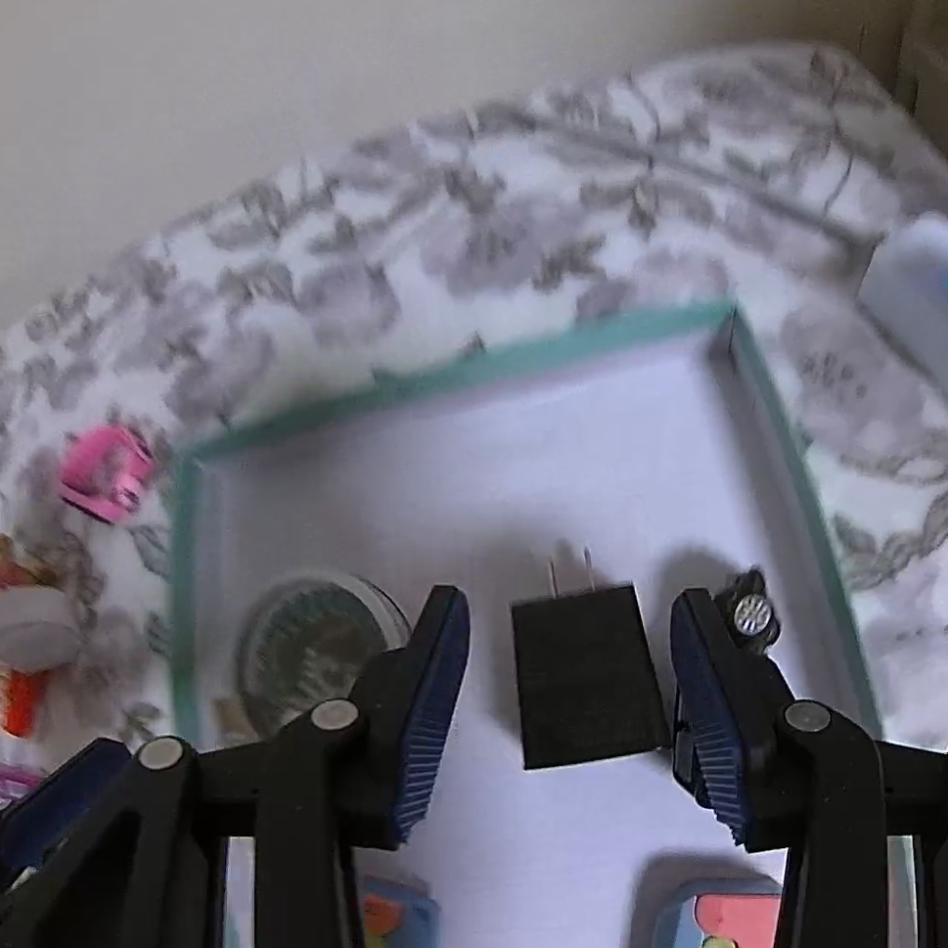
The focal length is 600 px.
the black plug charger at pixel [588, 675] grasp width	3.9 cm
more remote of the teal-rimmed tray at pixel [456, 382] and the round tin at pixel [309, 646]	the teal-rimmed tray
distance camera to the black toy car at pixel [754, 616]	15.5 cm
